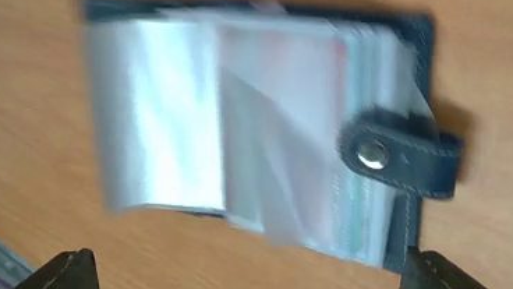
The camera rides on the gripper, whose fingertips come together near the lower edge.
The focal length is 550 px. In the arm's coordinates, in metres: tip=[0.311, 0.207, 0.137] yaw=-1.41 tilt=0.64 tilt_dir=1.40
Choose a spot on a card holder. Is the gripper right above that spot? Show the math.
Card holder: at (396, 151)
Where the gripper would land: (451, 108)
Error right in the image ~ -0.014 m
Error up in the image ~ -0.015 m
Image right, in the arm's axes = (cos(yaw), sin(yaw)) = (cos(-1.41), sin(-1.41)) = (0.160, -0.987)
Image up, in the arm's axes = (-sin(yaw), cos(yaw)) = (0.987, 0.160)
Move = error right * image right + error up * image up = -0.014 * (0.160, -0.987) + (-0.015) * (0.987, 0.160) = (-0.017, 0.011) m
New position = tip + move = (0.311, 0.207) + (-0.017, 0.011) = (0.294, 0.218) m
Length of the move = sqrt((-0.017)**2 + 0.011**2) = 0.02025 m
Lined up (within 0.02 m)? 0.02025 >= 0.02, so no
